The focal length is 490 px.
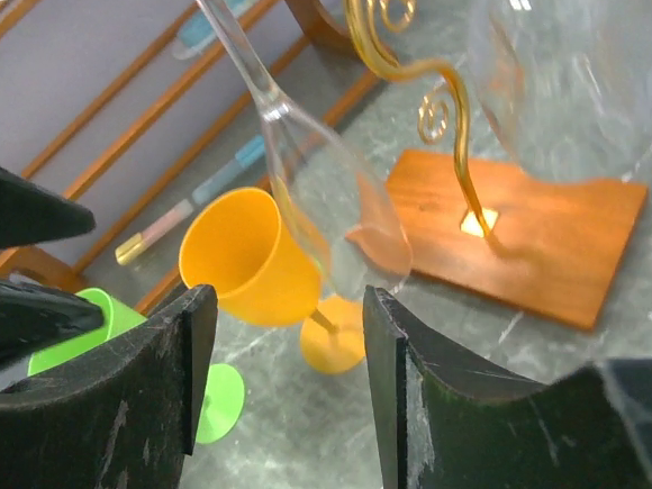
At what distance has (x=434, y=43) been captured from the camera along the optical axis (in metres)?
0.585

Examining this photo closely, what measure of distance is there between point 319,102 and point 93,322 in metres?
0.478

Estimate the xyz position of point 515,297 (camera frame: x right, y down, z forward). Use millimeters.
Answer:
(139, 39, 364)

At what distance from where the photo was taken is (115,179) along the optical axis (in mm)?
646

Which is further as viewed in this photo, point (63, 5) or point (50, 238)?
point (63, 5)

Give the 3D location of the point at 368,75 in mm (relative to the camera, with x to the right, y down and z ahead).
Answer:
(49, -199, 574)

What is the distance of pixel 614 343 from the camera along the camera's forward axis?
13.24 inches

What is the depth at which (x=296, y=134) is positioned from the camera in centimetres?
20.0

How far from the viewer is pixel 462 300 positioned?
0.402 meters

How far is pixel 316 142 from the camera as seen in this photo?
206mm

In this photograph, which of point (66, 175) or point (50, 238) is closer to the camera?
point (50, 238)

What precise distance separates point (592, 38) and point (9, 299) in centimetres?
22.9

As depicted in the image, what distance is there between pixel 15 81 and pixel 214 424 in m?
0.434

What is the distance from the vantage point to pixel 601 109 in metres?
0.190

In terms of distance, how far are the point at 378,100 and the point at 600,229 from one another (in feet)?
0.999

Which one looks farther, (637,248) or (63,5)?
(63,5)

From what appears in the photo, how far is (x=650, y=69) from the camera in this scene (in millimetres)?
185

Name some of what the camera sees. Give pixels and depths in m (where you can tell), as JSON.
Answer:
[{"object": "gold pole", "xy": [462, 160], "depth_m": 0.353}, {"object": "clear wine glass", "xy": [341, 217]}]
